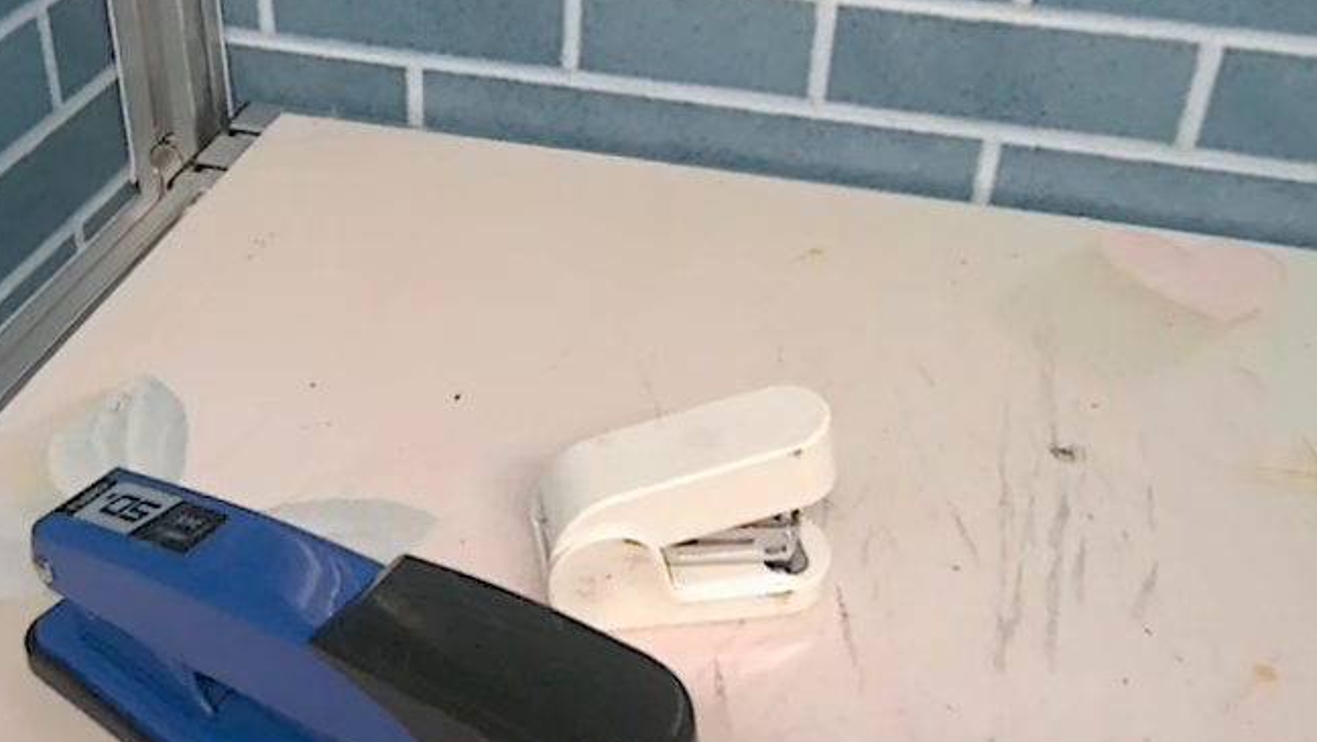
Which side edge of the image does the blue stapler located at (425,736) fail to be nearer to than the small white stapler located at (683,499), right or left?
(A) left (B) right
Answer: B
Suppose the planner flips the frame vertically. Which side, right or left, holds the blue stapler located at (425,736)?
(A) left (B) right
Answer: A
